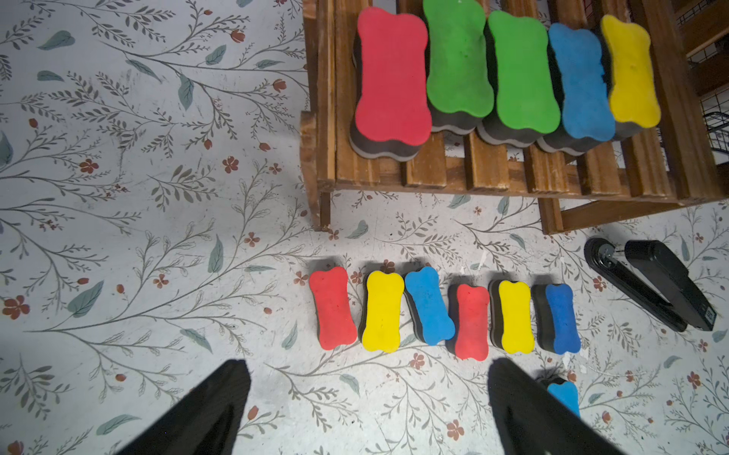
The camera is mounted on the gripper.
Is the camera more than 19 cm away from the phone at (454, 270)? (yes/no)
no phone in this image
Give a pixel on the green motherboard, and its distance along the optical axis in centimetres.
not found
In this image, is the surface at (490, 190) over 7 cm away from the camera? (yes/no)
yes
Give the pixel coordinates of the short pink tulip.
short pink tulip not found
